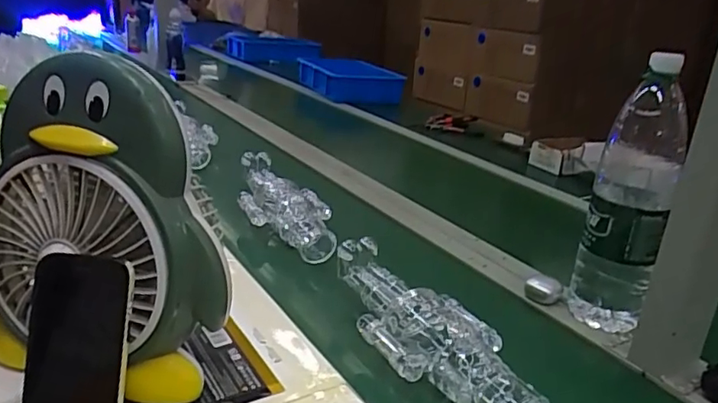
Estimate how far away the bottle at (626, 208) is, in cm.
65.8
